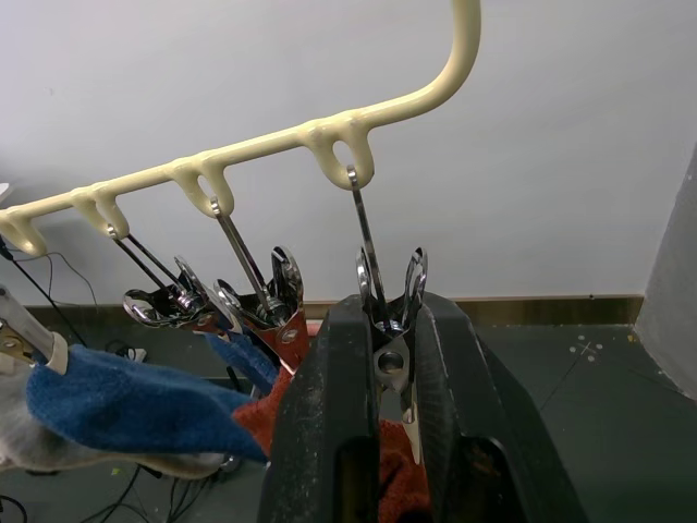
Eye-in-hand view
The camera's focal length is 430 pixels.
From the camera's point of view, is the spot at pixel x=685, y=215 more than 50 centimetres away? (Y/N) Y
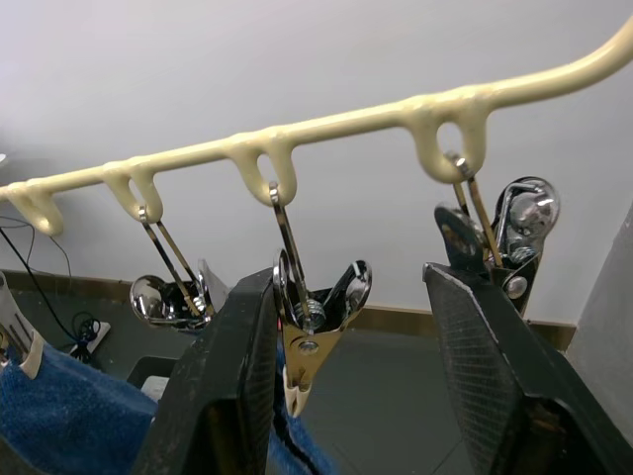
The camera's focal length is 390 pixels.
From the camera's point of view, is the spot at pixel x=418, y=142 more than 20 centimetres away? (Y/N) N
